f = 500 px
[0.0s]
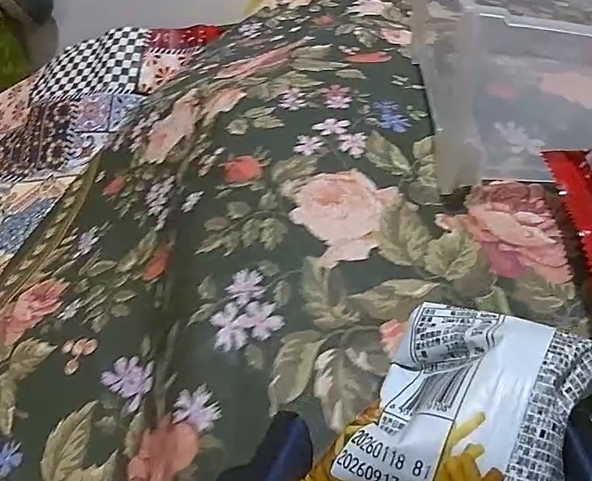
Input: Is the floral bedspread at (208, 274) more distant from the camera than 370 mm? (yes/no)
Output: No.
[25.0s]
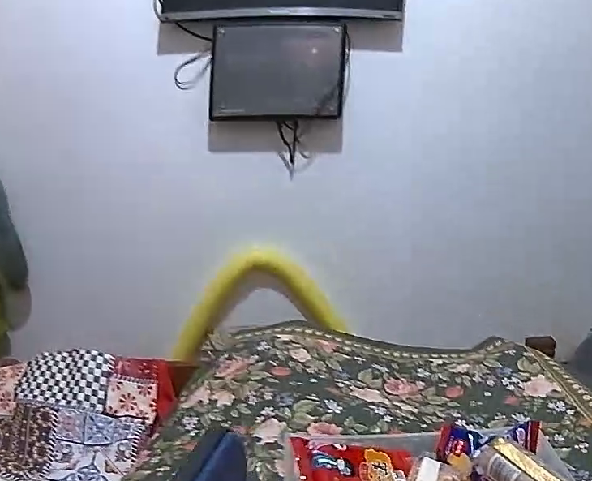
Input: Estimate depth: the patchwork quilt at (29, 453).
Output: The patchwork quilt at (29, 453) sits about 854 mm away.
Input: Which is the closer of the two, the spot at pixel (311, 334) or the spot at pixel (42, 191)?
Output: The spot at pixel (311, 334), by the look of it.
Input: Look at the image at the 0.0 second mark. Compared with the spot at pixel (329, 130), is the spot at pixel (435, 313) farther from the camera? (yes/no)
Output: No.
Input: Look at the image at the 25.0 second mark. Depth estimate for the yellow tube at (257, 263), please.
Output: The camera is 1604 mm from the yellow tube at (257, 263).
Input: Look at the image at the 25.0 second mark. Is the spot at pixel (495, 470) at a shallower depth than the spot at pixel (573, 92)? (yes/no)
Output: Yes.
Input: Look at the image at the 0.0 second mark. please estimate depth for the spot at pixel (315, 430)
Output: Roughly 125 mm from the viewpoint.
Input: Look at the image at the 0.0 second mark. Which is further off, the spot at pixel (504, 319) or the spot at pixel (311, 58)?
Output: the spot at pixel (311, 58)
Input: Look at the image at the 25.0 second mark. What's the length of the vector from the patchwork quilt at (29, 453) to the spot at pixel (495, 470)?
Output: Somewhere around 913 mm.
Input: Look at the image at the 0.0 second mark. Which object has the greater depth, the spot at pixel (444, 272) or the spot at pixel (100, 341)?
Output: The spot at pixel (100, 341), by depth.
